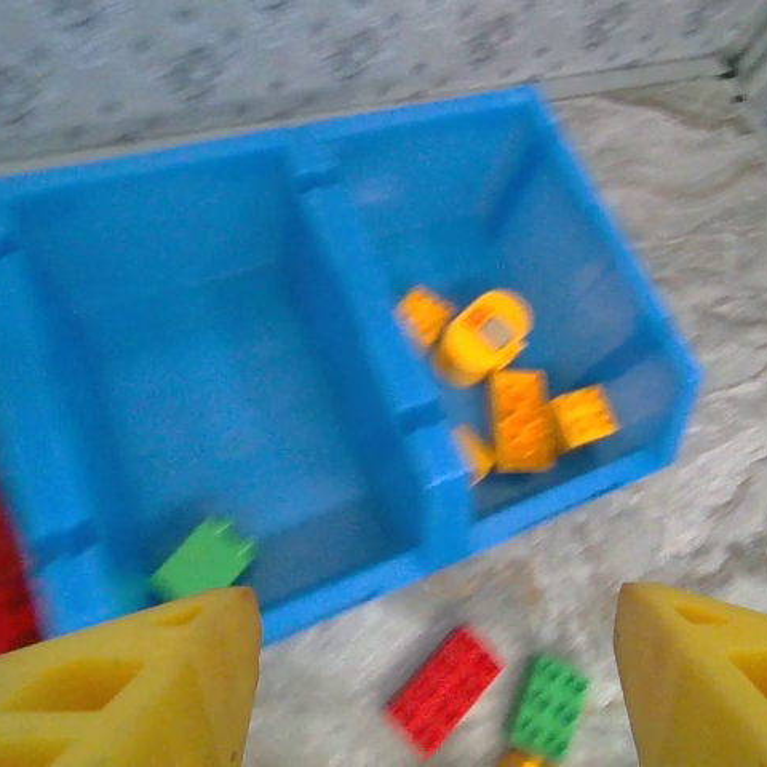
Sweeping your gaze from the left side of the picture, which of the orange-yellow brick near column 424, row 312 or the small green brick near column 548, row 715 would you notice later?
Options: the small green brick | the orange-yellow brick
the small green brick
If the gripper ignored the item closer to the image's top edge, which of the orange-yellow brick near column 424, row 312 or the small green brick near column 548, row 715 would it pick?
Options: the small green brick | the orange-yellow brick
the small green brick
